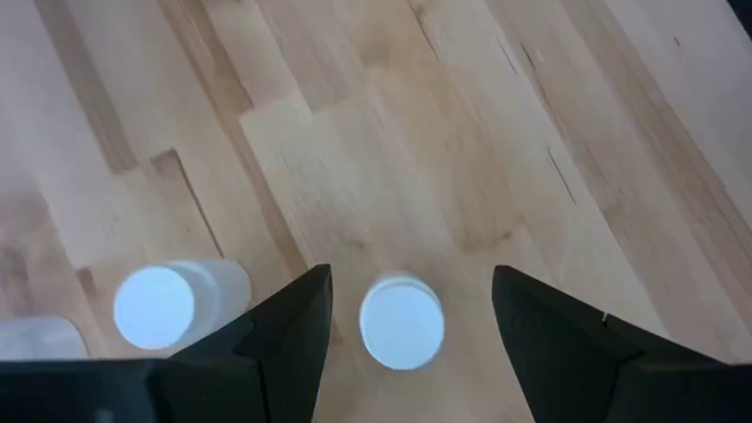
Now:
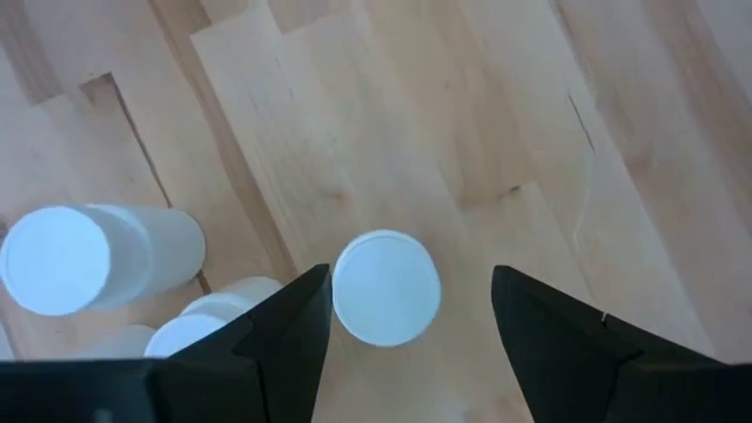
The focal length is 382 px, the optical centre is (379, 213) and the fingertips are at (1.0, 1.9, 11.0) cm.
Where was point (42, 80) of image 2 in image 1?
[121, 155]
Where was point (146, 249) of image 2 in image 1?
[214, 296]
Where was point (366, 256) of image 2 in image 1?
[387, 299]
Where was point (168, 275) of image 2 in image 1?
[227, 315]
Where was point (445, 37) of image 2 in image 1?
[444, 110]
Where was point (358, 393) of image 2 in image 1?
[380, 410]
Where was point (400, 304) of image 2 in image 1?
[414, 336]
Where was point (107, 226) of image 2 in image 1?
[192, 281]
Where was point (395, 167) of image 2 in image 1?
[406, 219]
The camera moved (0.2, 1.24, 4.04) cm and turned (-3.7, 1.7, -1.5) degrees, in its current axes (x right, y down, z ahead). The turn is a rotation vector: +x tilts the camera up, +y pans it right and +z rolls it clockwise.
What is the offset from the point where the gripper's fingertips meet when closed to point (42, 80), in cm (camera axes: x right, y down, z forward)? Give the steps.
Match in image 1: (121, 155)
Lens distortion: small
Corrected for the turn = (121, 155) rotated by (3.7, -1.7, 1.5) degrees = (103, 121)
Shift in x = 103 − 42 = 61 px
Pixels from centre = 103 − 379 = -276 px
Depth = (focal length × move right − pixels from centre × move ahead) ÷ shift = (382 × 0.2 − (-276) × 4.04) ÷ 61 = (76.4 − (-1115.04)) ÷ 61 = 1191.44 ÷ 61 = 19.5 cm
Right of the camera ≈ -17.4 cm
Down from the camera ≈ -6.9 cm
From the fingertips = (right, down, depth) − fingertips = (-17.4, -6.9, 19.5) − (1.0, 1.9, 11.0) = (-18.4, -8.8, 8.5) cm
Is that point where the fingertips would close? no
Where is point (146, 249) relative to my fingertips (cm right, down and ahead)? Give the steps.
Match in image 1: (214, 296)
Lens distortion: small
Corrected for the turn = (214, 296) rotated by (3.7, -1.7, 1.5) degrees = (201, 267)
Shift in x = 201 − 146 = 55 px
Pixels from centre = 201 − 379 = -178 px
Depth = (focal length × move right − pixels from centre × move ahead) ÷ shift = (382 × 0.2 − (-178) × 4.04) ÷ 55 = (76.4 − (-719.12)) ÷ 55 = 795.52 ÷ 55 = 14.5 cm
Right of the camera = (x − centre x) × depth ÷ focal length = (146 − 379) × 14.5 ÷ 382 = -8.8 cm
Down from the camera = (y − centre y) × depth ÷ focal length = (249 − 213) × 14.5 ÷ 382 = 1.4 cm
From the fingertips = (right, down, depth) − fingertips = (-8.8, 1.4, 14.5) − (1.0, 1.9, 11.0) = (-9.8, -0.5, 3.5) cm
Is that point where the fingertips would close? no
